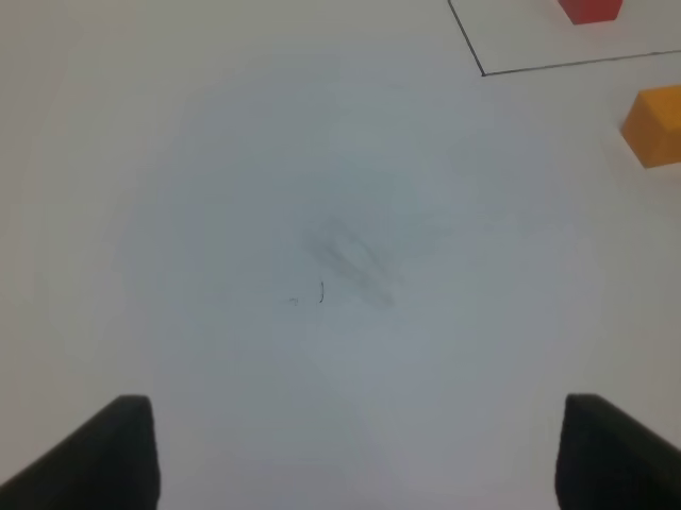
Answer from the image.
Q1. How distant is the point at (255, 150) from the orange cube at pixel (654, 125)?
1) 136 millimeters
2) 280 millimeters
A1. 2

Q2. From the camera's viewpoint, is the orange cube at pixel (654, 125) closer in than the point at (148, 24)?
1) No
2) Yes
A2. 2

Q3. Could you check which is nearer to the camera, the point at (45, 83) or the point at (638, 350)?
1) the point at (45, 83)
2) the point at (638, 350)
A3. 2

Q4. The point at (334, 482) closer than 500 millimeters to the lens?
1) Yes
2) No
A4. 1

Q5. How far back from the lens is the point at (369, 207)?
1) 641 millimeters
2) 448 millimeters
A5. 2

